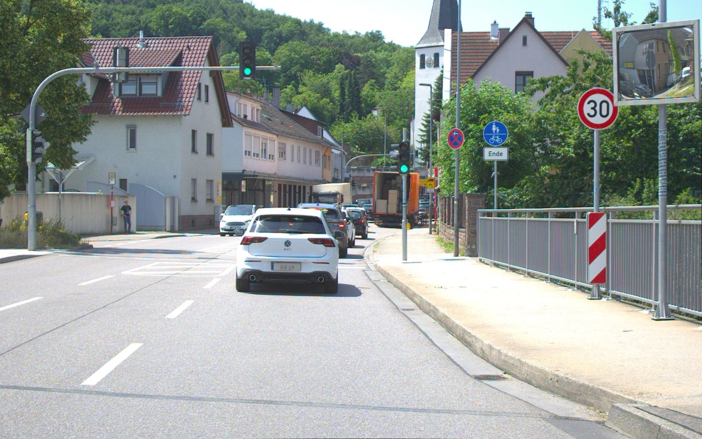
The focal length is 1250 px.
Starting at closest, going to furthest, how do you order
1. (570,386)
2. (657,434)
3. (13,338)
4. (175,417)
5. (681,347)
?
(657,434), (175,417), (570,386), (681,347), (13,338)

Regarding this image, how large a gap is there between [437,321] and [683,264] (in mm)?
3398

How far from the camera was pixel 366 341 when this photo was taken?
13.8 m

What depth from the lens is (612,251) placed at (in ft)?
58.1

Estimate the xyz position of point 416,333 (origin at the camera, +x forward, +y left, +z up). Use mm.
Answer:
(14697, -795, -1378)

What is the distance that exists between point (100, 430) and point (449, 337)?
22.2ft

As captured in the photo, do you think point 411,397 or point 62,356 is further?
point 62,356

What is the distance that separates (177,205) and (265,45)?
37.2 metres

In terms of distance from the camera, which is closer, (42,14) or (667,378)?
(667,378)

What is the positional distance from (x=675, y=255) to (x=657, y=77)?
79.6 inches

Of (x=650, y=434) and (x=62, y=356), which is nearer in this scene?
(x=650, y=434)

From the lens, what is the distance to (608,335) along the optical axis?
12967 millimetres

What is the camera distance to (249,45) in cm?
3451

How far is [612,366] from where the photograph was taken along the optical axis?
10387 mm

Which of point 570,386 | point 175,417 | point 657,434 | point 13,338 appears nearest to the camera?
point 657,434

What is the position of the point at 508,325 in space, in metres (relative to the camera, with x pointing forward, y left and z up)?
(14.21, -1.82, -1.24)

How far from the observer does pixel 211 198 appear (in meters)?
76.8

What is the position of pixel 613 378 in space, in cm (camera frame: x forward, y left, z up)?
(973, -206, -126)

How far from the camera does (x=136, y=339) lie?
13.5 meters

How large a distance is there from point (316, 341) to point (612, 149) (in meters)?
21.8

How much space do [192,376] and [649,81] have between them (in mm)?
6482

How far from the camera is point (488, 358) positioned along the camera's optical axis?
40.5ft

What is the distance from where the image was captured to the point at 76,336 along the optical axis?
13619mm
